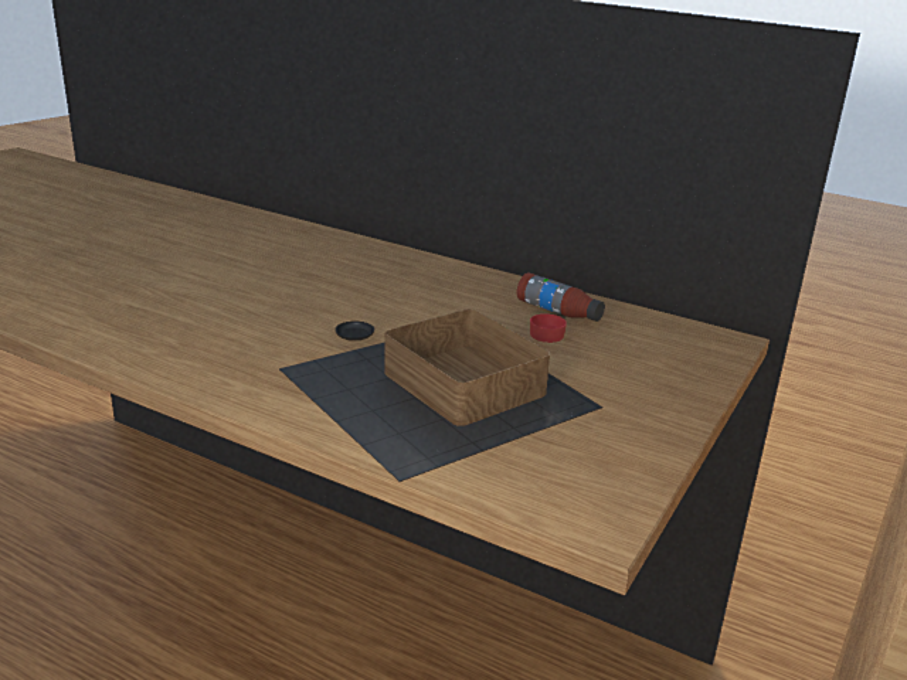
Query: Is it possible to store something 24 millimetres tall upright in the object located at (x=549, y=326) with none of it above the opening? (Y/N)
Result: N
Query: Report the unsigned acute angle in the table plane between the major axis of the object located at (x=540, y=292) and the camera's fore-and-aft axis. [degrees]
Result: 52
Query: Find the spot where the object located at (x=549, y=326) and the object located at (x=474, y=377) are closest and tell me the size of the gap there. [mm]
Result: 89
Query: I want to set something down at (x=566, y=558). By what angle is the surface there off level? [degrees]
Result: 89
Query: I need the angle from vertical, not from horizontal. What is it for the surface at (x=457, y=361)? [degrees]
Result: 90
